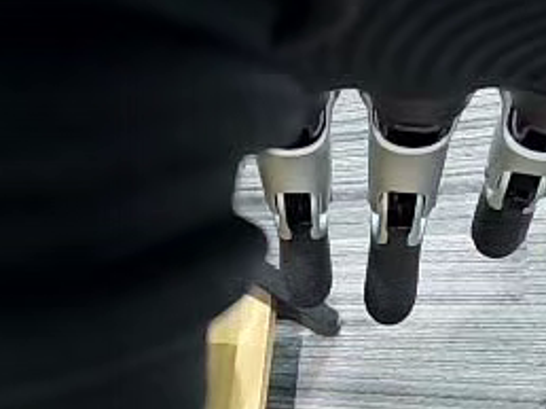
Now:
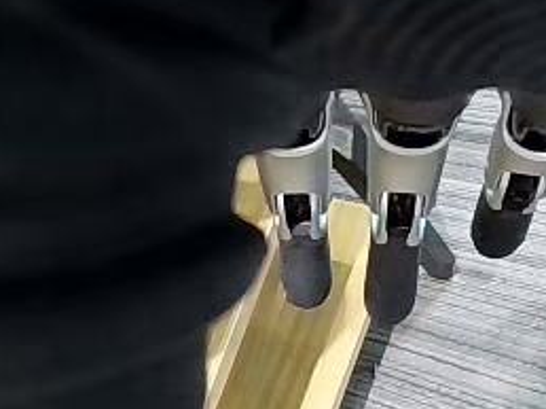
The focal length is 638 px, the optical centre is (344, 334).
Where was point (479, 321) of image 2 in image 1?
[375, 365]
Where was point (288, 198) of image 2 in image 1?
on the gripper
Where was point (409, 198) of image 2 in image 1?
on the gripper
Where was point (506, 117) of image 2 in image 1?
on the gripper
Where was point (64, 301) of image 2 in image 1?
on the gripper
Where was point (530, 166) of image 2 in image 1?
on the gripper
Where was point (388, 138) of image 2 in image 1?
on the gripper
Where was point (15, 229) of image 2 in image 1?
on the gripper
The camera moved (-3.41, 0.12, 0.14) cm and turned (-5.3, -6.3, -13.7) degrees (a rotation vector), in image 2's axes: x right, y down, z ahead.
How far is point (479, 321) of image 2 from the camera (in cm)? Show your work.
Same point in image 1: (375, 365)
Lens distortion: small
Corrected for the turn = (375, 365) rotated by (5.3, 6.3, 13.7) degrees = (444, 321)
Disparity in x = 444 − 479 = -35 px
Pixels from centre = 444 − 344 = 100 px
Depth = (focal length × move right − pixels from centre × move ahead) / disparity = (638 × (-3.41) − 100 × 0.14) / (-35) = (-2175.58 − 14) / (-35) = -2189.58 / (-35) = 62.6 cm
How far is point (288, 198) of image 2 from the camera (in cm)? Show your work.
Same point in image 1: it moves with the camera, so can't triangulate
Depth by eye ≈ 14.1 cm
